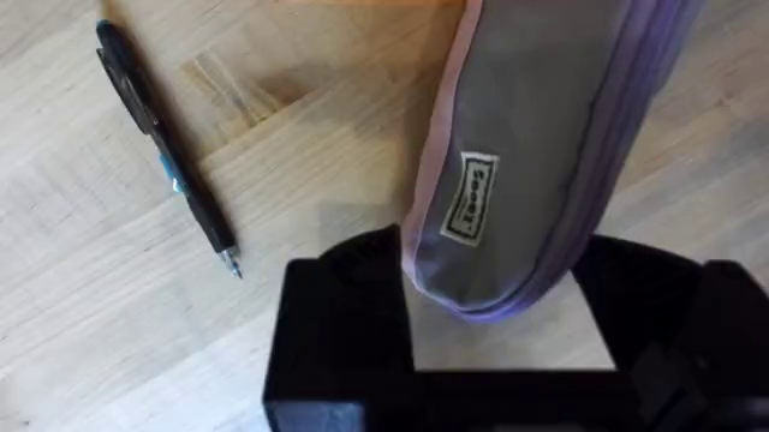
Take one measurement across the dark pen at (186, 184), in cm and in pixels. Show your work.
Physical size ≈ 14.7 cm
Endpoints: (100, 23), (237, 277)
Apparent size = √((237 − 100)² + (277 − 23)²) = 289 px
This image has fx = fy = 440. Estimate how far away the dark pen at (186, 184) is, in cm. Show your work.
Depth = focal length × physical size / apparent size = 440 × 14.7 / 289 = 22.4 cm
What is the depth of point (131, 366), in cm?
26.1
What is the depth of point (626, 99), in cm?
14.6
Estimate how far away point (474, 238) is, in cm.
19.1
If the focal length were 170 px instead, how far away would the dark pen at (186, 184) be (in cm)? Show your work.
Depth = focal length × physical size / apparent size = 170 × 14.7 / 289 = 8.6 cm
